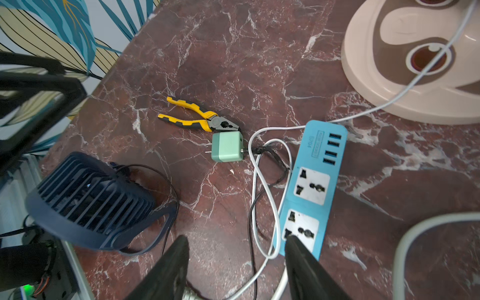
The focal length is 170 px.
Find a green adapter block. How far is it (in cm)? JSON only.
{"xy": [227, 142], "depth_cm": 25.9}
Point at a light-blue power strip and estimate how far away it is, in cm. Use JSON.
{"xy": [307, 203], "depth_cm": 19.7}
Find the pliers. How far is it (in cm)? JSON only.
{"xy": [214, 122], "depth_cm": 29.0}
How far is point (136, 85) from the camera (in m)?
0.414
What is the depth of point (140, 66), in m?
0.432
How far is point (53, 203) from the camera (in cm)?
17.8
